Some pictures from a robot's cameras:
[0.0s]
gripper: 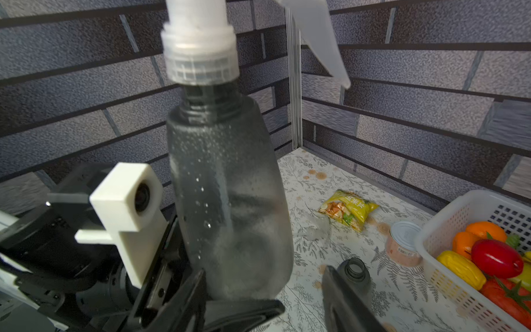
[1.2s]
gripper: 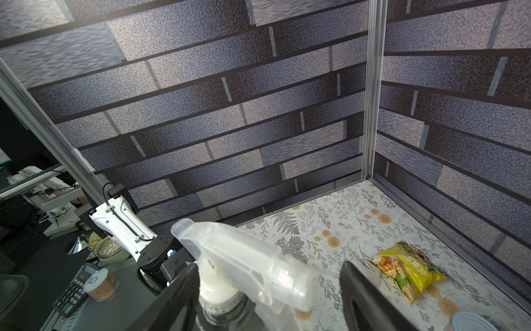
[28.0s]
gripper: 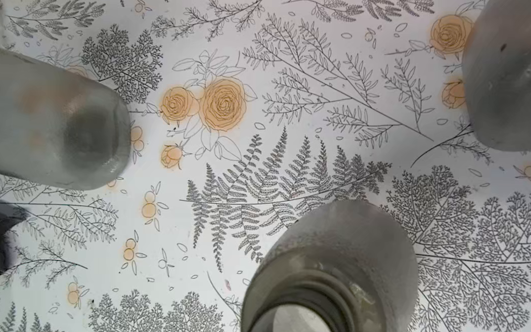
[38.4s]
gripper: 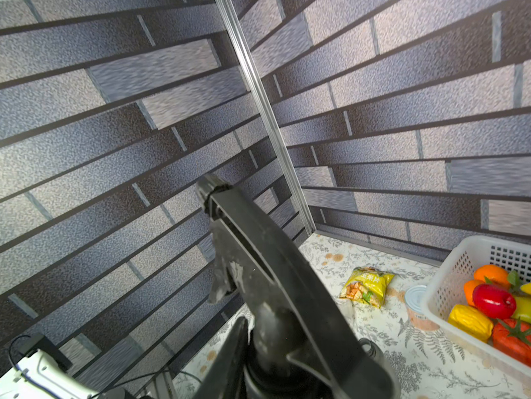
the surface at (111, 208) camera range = 0.634 m
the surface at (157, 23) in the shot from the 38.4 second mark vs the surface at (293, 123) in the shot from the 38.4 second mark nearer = the surface at (157, 23) in the shot from the 38.4 second mark
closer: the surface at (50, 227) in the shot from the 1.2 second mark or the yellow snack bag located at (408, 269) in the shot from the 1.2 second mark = the yellow snack bag located at (408, 269) in the shot from the 1.2 second mark
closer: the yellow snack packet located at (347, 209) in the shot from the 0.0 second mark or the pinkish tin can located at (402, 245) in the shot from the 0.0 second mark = the pinkish tin can
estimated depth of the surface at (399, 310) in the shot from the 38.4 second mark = 0.561 m
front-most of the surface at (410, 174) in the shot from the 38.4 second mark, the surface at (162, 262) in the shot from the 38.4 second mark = the surface at (410, 174) in the shot from the 38.4 second mark
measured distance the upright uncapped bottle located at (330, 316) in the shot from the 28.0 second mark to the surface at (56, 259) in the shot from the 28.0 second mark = 0.305 m
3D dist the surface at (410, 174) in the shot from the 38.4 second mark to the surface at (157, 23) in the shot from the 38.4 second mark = 0.815 m
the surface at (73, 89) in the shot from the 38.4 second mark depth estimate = 0.573 m
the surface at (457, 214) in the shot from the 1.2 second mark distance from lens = 0.537 m
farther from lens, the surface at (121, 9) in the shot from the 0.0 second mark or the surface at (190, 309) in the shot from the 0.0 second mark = the surface at (121, 9) in the shot from the 0.0 second mark
